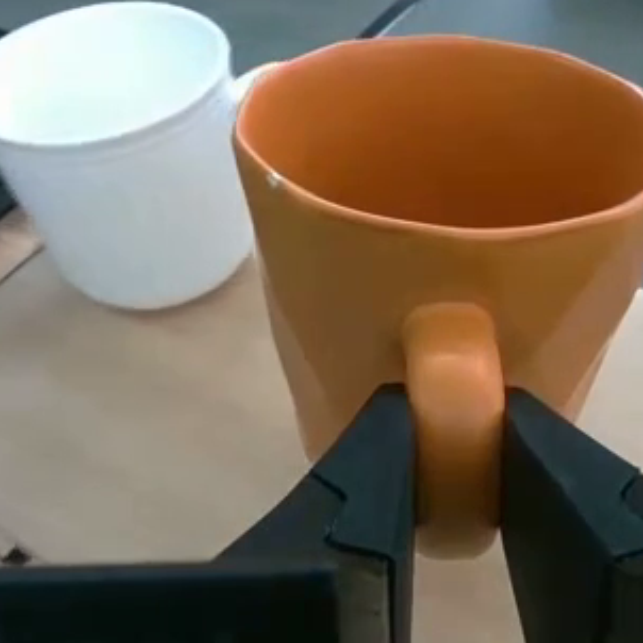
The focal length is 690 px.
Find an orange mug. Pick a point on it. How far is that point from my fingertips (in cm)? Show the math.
Where the fingertips would meet: pixel (470, 417), depth ≈ 10.9 cm
Orange mug: pixel (450, 237), depth ≈ 10.2 cm
Ahead = object depth − fingertip depth = 10.2 − 10.9 = -0.7 cm
Right of the fingertips ≈ -0.4 cm
Down from the fingertips ≈ -2.8 cm
Straight-line distance = √(ahead² + right² + down²) = √((-0.7)² + (-0.4)² + (-2.8)²) = 2.9 cm
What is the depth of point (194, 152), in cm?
23.2
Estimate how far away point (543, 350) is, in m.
0.118
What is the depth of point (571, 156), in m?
0.155
